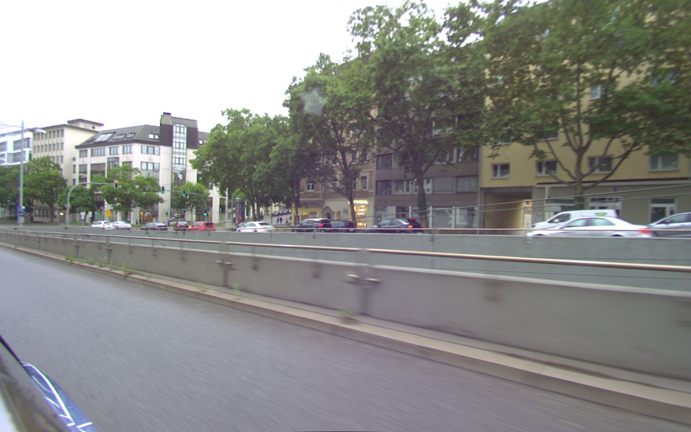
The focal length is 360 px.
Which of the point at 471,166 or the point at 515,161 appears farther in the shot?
the point at 471,166

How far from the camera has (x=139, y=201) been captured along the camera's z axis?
228ft

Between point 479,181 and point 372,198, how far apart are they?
12.9 meters

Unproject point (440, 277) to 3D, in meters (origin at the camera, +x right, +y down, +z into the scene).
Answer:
(3.90, 2.35, 13.95)

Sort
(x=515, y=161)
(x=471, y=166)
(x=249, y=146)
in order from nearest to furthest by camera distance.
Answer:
(x=515, y=161) < (x=471, y=166) < (x=249, y=146)

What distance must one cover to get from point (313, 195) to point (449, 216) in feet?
60.7

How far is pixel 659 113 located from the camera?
763 inches

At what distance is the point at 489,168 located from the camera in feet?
111

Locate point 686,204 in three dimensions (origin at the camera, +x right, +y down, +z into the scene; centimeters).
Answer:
(2374, -70, 2459)

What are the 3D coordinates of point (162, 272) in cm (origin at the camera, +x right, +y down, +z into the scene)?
(-441, 140, 890)

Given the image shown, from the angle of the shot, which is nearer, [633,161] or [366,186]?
[633,161]

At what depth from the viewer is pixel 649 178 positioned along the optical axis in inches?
1019

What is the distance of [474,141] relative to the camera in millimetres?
24731

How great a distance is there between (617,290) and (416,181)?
22.2 meters

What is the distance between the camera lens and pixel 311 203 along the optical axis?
1945 inches

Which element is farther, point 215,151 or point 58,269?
point 215,151

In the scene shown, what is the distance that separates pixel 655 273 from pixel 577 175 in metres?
16.6

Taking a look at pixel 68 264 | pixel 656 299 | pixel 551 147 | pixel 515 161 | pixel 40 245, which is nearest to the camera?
pixel 656 299

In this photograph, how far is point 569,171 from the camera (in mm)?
29304

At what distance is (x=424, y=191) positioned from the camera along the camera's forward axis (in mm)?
32419

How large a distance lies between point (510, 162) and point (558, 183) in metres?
4.34

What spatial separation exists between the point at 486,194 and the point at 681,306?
84.3 feet

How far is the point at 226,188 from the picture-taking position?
2052 inches
